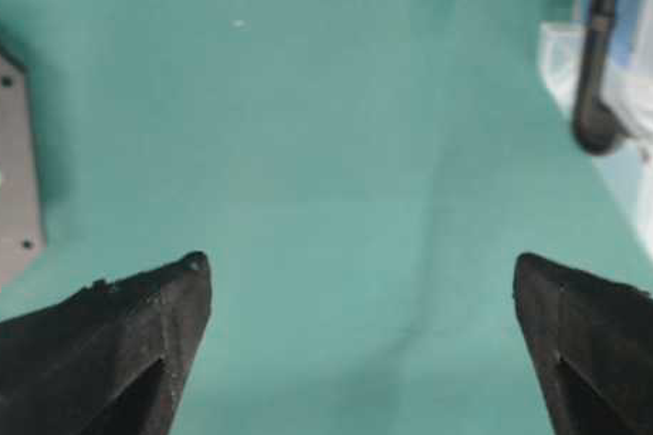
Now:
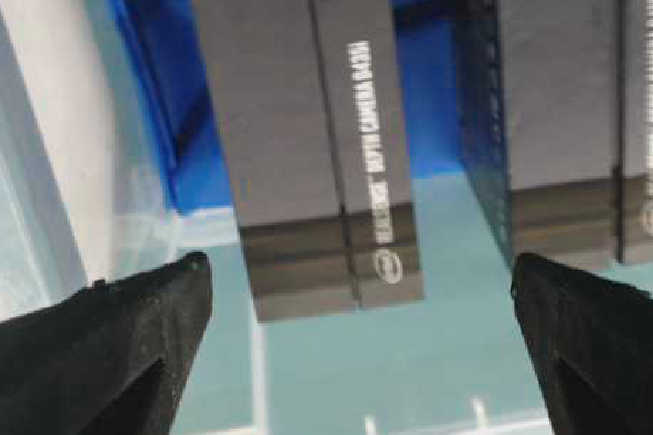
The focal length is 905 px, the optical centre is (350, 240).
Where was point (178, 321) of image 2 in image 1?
on the gripper
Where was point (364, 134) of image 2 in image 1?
out of view
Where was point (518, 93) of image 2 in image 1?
out of view
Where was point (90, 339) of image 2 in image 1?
on the gripper
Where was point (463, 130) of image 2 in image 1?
out of view
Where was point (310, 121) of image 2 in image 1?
out of view
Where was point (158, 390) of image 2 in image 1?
on the gripper
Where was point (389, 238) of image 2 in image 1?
out of view
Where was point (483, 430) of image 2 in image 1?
out of view
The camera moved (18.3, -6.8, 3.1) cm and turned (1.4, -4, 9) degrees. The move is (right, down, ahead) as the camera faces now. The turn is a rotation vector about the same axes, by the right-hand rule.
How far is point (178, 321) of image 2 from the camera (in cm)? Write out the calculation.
Match in image 1: it moves with the camera, so can't triangulate
Estimated depth: about 14.8 cm
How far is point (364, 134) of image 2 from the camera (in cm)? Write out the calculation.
Match in image 1: out of view, so can't triangulate
Estimated depth: about 24.8 cm
